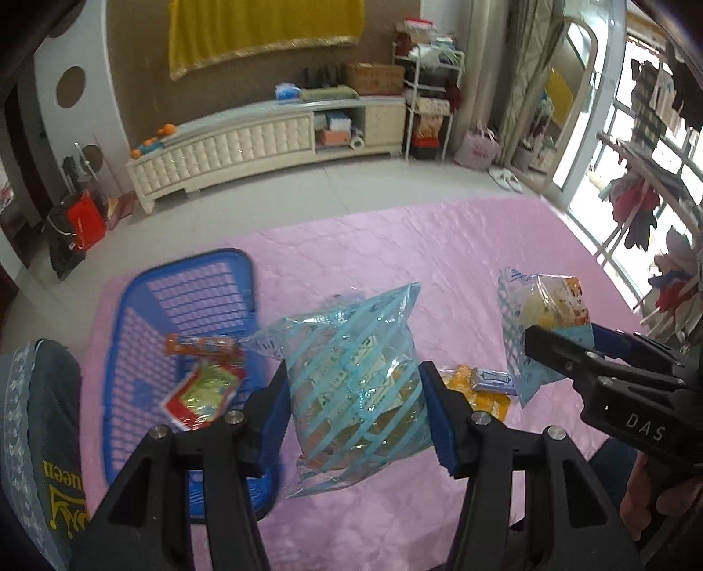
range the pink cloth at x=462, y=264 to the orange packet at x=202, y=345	41.8 cm
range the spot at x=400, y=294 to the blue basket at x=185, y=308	29.4 cm
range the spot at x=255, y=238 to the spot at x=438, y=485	47.7 cm
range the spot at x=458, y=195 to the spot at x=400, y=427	151.7 cm
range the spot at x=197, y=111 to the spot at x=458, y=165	176.8 cm
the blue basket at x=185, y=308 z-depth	29.6 cm
